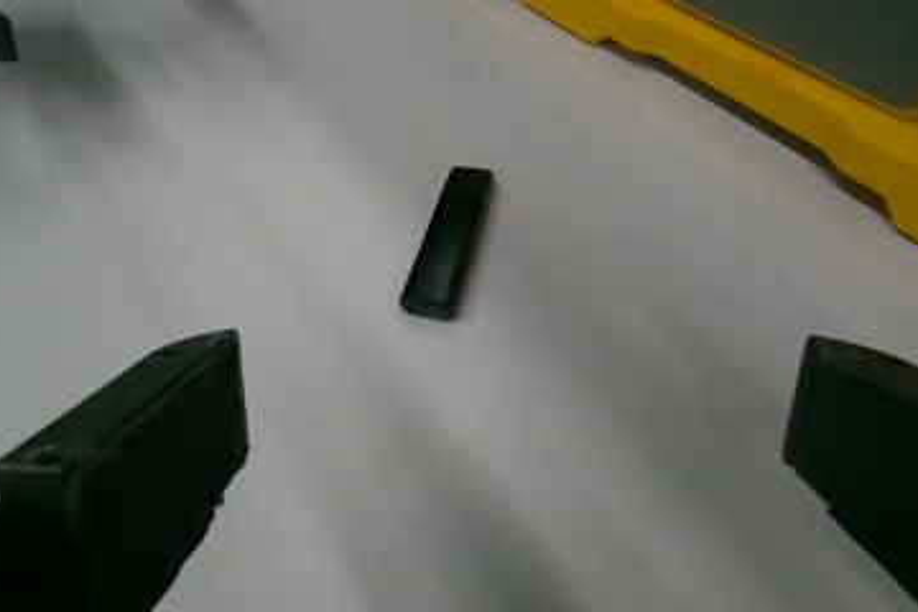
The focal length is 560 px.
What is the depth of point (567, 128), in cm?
22.1
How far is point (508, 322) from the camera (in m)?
0.175
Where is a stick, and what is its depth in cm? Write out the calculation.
Location: (447, 243)
Edges: (426, 234), (475, 250)
Size in pixels = √((475 - 426)² + (250 - 234)²) = 52 px
Physical size ≈ 1.7 cm
Distance = focal length · physical size / size in pixels = 560 · 1.7 / 52 = 18.3 cm
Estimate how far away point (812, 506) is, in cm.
13.7
